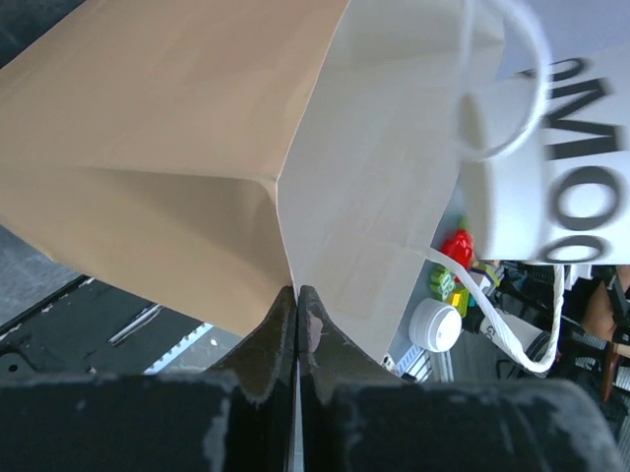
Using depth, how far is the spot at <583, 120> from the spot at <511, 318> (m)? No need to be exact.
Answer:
0.86 m.
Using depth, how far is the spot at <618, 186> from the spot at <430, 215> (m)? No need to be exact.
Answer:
0.16 m.
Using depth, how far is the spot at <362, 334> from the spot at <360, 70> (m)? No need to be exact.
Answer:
0.18 m.
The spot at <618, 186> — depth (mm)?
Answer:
118 mm.
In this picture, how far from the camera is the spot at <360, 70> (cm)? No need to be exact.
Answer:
30 cm.
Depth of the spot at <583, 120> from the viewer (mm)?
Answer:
119 mm.
